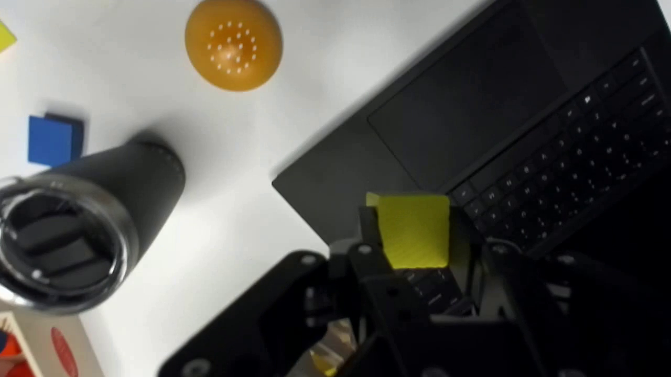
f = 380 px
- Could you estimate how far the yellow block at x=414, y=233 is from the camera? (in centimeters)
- 15.6 cm
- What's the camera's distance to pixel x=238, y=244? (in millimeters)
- 349 mm
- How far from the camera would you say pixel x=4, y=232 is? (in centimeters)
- 18.3 cm
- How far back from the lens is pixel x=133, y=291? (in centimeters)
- 35.2 cm
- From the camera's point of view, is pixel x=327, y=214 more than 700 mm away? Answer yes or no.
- no
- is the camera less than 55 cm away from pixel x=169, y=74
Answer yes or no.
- yes
